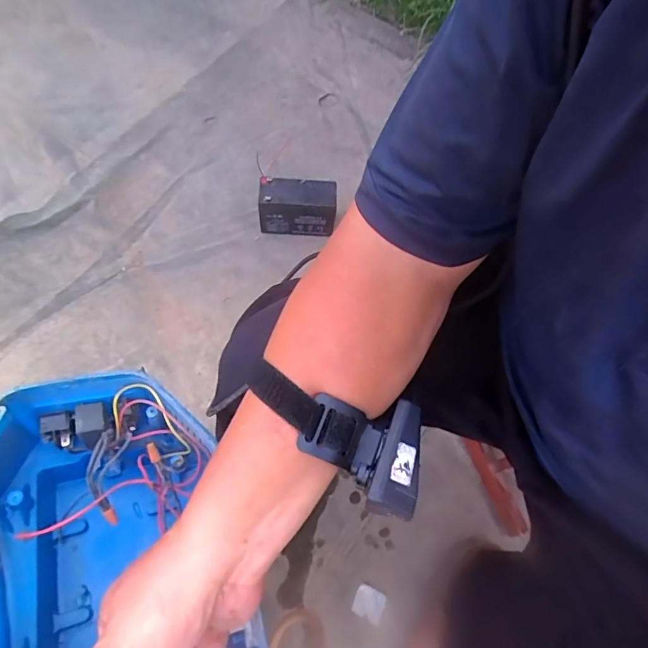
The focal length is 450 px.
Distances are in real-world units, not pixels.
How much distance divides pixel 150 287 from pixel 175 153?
0.34 m

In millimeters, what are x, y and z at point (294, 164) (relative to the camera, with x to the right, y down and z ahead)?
(-63, -342, 960)

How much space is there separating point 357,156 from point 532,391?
81.1 centimetres

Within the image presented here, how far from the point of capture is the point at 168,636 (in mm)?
237

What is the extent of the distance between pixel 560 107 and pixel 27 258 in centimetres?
97.7

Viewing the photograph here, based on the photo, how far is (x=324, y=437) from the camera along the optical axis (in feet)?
0.85

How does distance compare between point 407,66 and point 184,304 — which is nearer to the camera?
point 184,304

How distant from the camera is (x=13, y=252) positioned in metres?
0.88

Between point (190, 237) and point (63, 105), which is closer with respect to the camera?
point (190, 237)

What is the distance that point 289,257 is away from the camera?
2.980 feet

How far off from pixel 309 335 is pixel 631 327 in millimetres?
167

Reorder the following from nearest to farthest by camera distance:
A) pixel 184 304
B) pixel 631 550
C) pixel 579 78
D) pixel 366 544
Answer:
pixel 579 78
pixel 631 550
pixel 366 544
pixel 184 304

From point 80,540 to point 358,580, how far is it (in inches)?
17.34

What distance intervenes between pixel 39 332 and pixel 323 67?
89.8 centimetres

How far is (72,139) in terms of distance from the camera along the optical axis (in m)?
1.00

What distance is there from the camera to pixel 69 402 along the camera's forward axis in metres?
0.35

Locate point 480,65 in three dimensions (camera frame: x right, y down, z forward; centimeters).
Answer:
(6.5, -10.8, 18.8)

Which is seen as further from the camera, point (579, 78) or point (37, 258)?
point (37, 258)

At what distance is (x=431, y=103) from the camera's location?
219 mm

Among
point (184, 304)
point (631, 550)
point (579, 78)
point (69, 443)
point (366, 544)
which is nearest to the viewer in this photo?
point (579, 78)

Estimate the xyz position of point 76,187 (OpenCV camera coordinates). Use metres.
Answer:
(-0.524, -0.289, 0.950)

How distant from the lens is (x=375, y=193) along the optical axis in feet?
0.86

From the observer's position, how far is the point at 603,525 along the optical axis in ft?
1.09
